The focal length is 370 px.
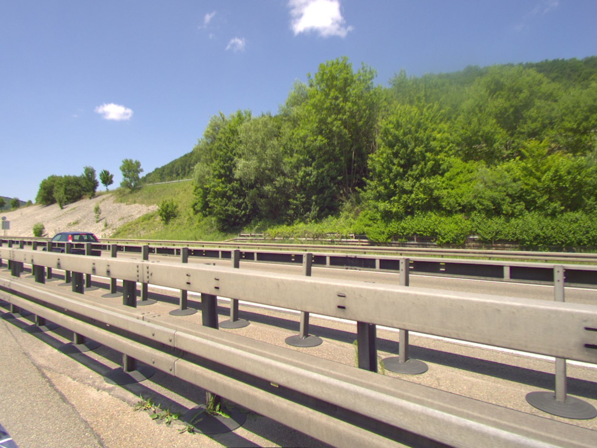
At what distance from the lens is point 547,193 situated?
1917cm

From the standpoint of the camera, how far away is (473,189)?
2116 cm

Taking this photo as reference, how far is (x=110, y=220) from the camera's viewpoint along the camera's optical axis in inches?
2173

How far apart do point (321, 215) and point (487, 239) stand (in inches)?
459

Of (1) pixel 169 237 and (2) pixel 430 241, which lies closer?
(2) pixel 430 241

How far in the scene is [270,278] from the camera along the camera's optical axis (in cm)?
1146

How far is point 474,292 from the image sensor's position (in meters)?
9.41

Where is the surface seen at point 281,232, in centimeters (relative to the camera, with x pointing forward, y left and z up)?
(2832, 136, -61)

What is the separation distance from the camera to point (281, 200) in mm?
28851

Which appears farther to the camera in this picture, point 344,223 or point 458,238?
point 344,223

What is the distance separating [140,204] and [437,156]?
47972mm

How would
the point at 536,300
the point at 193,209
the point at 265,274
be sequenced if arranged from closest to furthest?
1. the point at 536,300
2. the point at 265,274
3. the point at 193,209

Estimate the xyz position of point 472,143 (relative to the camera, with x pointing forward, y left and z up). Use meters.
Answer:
(23.24, -10.39, 4.68)

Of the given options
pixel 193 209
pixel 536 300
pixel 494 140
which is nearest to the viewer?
pixel 536 300

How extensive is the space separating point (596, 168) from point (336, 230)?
13.7m

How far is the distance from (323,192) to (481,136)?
35.3 feet

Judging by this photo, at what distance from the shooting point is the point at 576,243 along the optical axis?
1787 cm

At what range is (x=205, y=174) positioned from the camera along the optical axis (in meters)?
35.7

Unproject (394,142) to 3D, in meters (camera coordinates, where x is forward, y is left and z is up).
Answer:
(23.70, -5.92, 4.96)

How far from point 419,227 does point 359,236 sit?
4.01 metres

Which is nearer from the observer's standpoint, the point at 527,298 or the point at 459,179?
the point at 527,298

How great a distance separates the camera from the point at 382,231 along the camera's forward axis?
76.7 feet

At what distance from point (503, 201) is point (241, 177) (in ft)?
57.3
